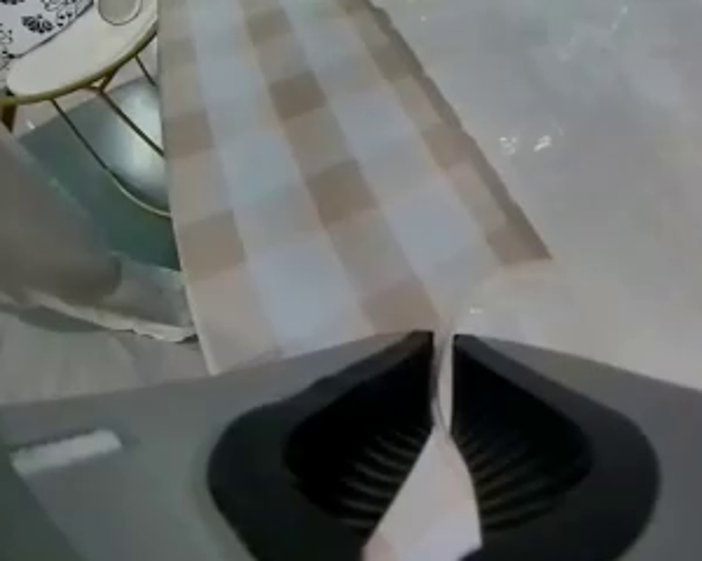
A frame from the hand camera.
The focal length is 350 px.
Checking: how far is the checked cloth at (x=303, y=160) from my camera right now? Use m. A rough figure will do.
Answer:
It's roughly 0.20 m from the lens.
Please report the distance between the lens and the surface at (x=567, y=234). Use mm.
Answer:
It's roughly 183 mm from the lens.
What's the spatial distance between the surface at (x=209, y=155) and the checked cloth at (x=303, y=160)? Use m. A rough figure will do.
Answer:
Straight line: 0.06 m.
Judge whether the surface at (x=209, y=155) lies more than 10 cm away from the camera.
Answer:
Yes
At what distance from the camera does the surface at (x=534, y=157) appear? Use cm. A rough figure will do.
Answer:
19 cm.
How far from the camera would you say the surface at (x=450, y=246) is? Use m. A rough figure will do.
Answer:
Maybe 0.19 m.
